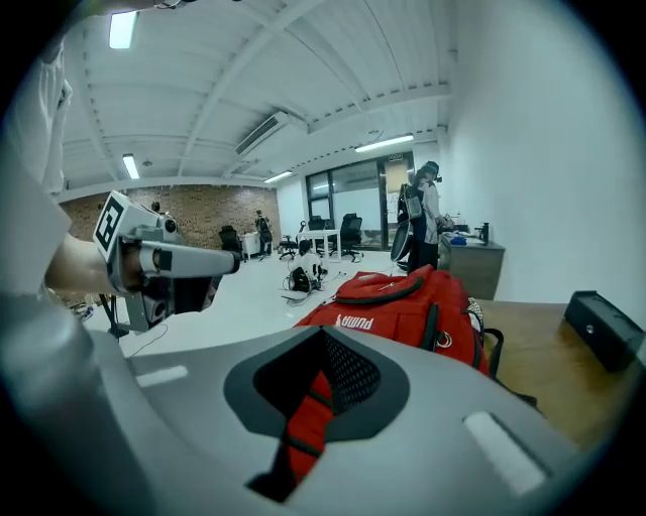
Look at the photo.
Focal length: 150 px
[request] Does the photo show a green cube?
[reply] Nope
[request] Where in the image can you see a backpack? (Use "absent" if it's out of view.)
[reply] x=404, y=301
